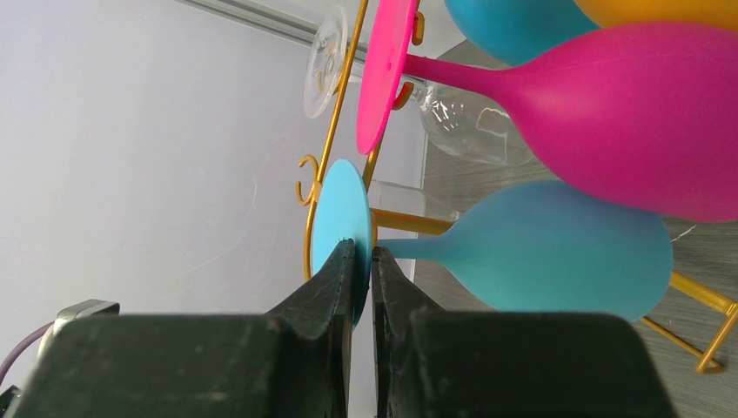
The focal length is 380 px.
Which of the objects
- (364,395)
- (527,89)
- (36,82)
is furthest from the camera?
(364,395)

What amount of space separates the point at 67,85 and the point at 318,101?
21.01 inches

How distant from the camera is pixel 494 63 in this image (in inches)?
23.05

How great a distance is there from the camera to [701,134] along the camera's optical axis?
5.60 inches

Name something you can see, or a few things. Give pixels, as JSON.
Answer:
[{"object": "magenta glass", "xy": [627, 122]}, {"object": "clear glass", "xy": [326, 61]}, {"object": "blue wine glass", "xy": [557, 248]}]

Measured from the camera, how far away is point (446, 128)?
26.4cm

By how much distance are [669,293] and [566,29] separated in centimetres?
26.3

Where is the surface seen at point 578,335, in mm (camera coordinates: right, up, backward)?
(18, -11, -33)

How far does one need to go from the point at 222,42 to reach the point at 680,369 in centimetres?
74.6

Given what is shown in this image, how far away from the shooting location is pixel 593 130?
14.7 cm

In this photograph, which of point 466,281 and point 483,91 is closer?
point 483,91

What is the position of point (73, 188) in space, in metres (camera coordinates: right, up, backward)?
(-0.435, 0.031, -0.543)

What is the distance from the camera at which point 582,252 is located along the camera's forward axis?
0.579 feet

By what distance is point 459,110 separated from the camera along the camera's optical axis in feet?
0.843

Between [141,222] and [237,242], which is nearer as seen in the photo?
[141,222]

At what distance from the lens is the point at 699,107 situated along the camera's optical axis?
141mm

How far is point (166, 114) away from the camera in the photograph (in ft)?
1.969

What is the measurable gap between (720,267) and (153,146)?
0.708 metres
